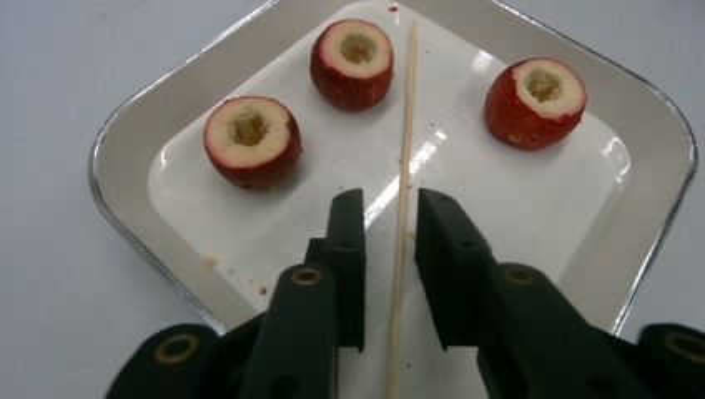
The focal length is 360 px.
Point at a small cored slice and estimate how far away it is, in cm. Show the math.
Pixel: (250, 133)
Edge pixels: (205, 142), (300, 142)
Apparent size = 300 - 205 = 95 px
Actual size: about 2.8 cm
Distance from the camera = focal length * actual size / apparent size = 360 * 2.8 / 95 = 10.6 cm
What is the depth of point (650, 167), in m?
0.124
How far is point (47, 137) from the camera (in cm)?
13.0
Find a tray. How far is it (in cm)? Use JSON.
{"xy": [571, 203], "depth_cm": 12.3}
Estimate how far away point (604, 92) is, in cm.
13.3
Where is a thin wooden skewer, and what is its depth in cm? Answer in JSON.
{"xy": [399, 255], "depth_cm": 11.3}
